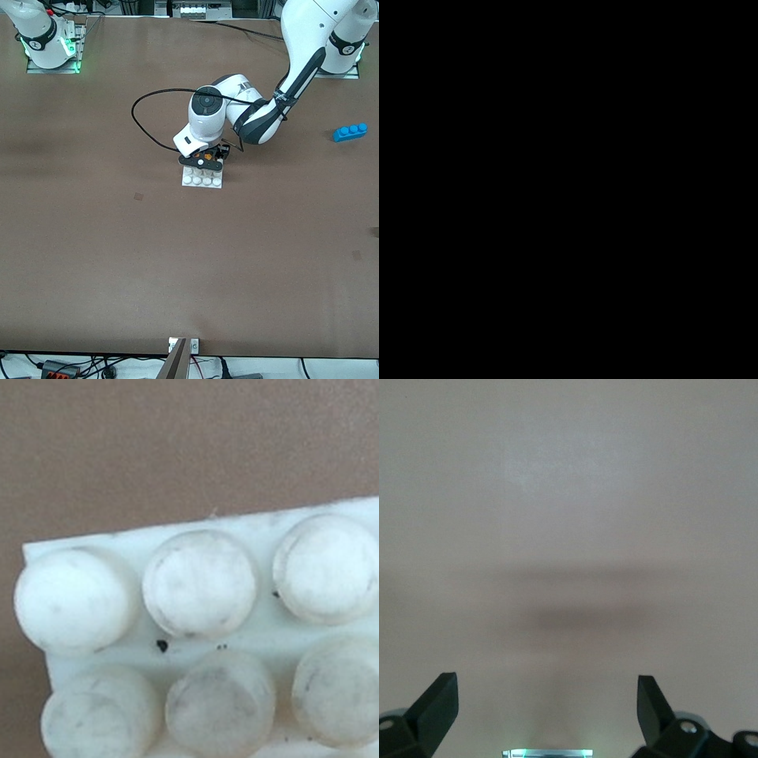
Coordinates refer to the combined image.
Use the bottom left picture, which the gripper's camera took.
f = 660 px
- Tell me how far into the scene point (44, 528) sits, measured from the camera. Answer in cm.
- Close to 19.0 cm.
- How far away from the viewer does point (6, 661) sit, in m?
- I'd say 0.196 m.
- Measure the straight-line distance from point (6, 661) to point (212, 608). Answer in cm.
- Looks like 6.7 cm.
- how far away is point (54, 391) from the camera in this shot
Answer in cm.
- It's roughly 18.6 cm from the lens.
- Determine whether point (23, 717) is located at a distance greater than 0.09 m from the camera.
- yes
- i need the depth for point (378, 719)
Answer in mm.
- About 155 mm.
